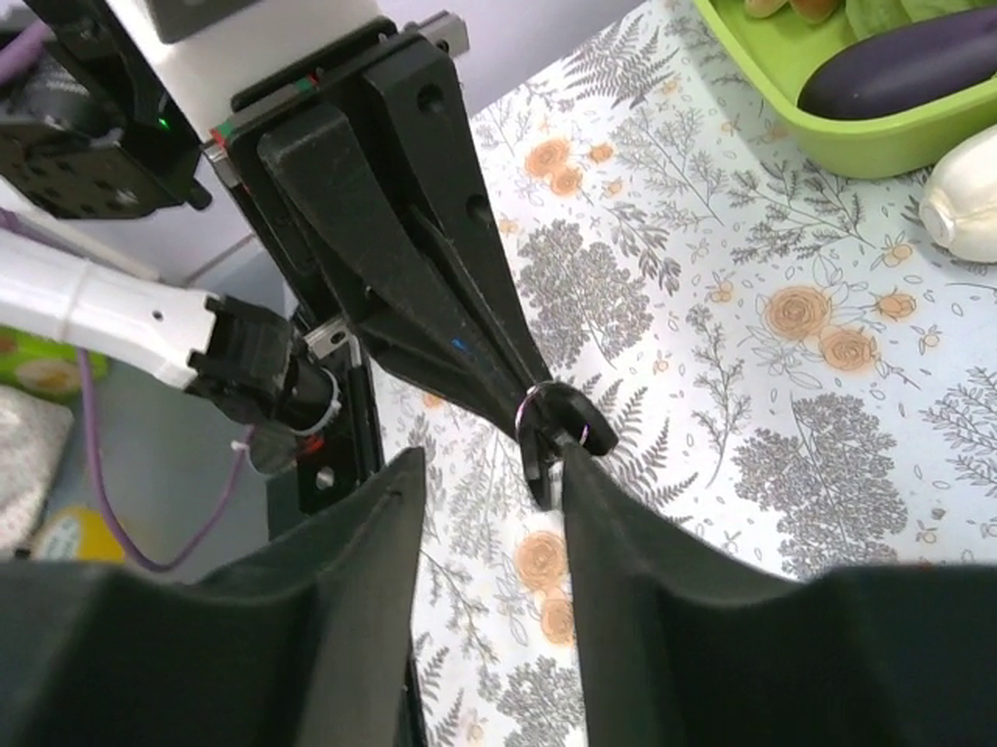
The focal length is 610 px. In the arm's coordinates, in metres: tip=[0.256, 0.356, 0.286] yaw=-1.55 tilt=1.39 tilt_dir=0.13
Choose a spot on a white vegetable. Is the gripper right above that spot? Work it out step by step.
White vegetable: pixel (960, 190)
Where the gripper would land: (518, 475)
Error right in the image ≈ 0.170 m
Error up in the image ≈ 0.188 m
Image right, in the arm's axes = (cos(yaw), sin(yaw)) = (cos(-1.55), sin(-1.55)) = (0.021, -1.000)
Image up, in the arm's axes = (-sin(yaw), cos(yaw)) = (1.000, 0.021)
Move = error right × image right + error up × image up = 0.170 × (0.021, -1.000) + 0.188 × (1.000, 0.021) = (0.192, -0.166) m
Goal = tip + move = (0.256, 0.356) + (0.192, -0.166) = (0.448, 0.190) m
Length of the move = √(0.192² + (-0.166)²) = 0.254 m
Lined up (within 0.02 m)? 0.254 ≥ 0.02, so no
